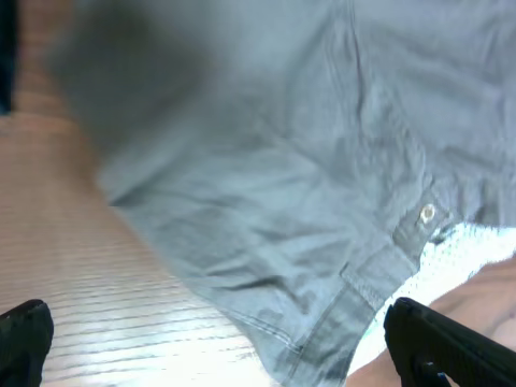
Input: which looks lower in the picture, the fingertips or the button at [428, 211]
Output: The fingertips
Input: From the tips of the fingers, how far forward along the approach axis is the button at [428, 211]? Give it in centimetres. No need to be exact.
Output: Roughly 20cm
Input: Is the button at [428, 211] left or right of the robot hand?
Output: Right
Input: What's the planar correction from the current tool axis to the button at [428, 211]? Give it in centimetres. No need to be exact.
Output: Right by 18cm, down by 8cm
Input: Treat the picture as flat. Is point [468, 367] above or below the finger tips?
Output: Below
